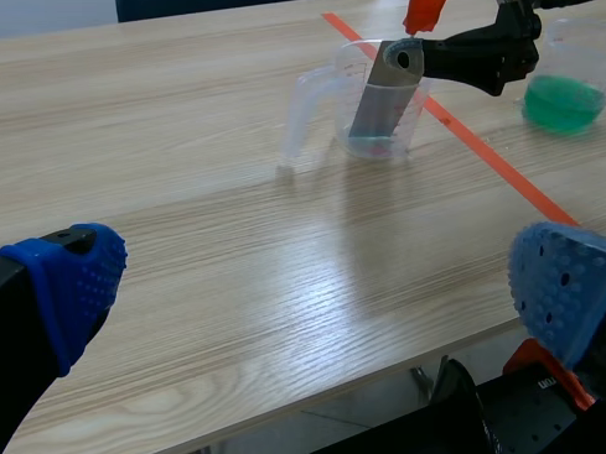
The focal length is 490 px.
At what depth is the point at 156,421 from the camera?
0.282m

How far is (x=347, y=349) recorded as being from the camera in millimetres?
324

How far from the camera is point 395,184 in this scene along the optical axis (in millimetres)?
446

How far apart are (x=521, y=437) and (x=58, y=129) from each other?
0.573 meters

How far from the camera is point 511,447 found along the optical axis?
508mm

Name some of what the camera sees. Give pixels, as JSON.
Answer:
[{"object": "clear measuring beaker", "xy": [382, 104]}]

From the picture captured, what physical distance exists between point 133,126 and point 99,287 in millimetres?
427

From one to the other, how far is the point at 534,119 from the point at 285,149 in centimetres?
27.9

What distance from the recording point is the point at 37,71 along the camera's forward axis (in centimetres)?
55.9

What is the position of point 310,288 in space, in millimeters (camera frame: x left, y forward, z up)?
(-5, 357, -45)

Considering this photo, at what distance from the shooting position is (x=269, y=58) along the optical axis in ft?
1.998

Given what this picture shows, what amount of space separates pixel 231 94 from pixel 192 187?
0.162m

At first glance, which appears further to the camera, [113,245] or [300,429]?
[300,429]

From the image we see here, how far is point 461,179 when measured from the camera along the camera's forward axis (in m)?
0.456

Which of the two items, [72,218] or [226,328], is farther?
[72,218]

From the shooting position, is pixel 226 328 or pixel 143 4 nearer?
pixel 226 328

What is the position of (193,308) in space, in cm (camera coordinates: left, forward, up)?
(7.7, 34.0, -5.8)

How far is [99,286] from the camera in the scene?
0.329ft
